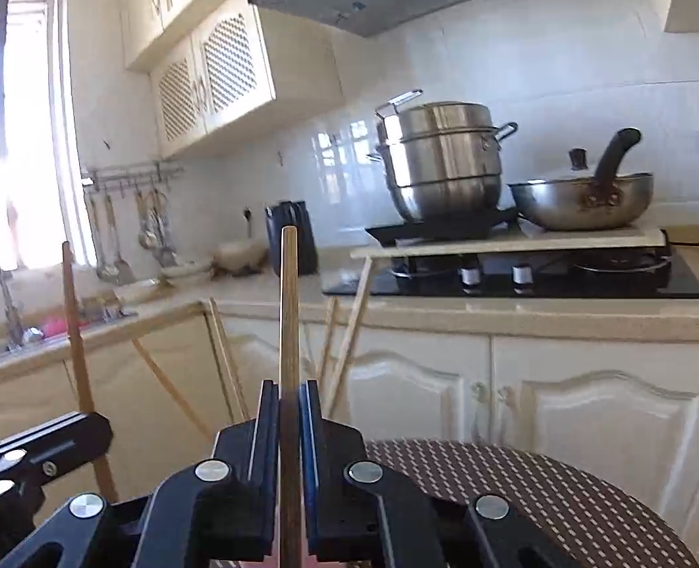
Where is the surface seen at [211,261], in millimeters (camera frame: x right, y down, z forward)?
(-546, -90, 1543)

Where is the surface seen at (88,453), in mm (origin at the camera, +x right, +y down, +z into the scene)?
(-98, 66, 122)

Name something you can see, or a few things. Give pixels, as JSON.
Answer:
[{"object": "round table", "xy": [550, 531]}]

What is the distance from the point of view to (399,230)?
850 millimetres

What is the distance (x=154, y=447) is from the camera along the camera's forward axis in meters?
0.970

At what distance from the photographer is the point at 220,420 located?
3.771ft

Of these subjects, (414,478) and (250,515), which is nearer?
(250,515)

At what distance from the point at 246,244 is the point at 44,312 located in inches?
33.75

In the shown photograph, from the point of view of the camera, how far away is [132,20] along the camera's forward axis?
1273mm

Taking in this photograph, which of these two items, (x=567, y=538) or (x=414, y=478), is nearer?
(x=567, y=538)

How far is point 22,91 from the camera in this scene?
1113 mm

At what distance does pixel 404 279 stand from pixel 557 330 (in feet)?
1.384

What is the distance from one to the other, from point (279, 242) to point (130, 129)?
0.892 metres

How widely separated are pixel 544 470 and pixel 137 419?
38.66 inches

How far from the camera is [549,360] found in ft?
1.808

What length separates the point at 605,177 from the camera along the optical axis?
53.5 centimetres

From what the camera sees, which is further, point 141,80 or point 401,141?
point 141,80

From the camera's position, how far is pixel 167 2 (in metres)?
1.108
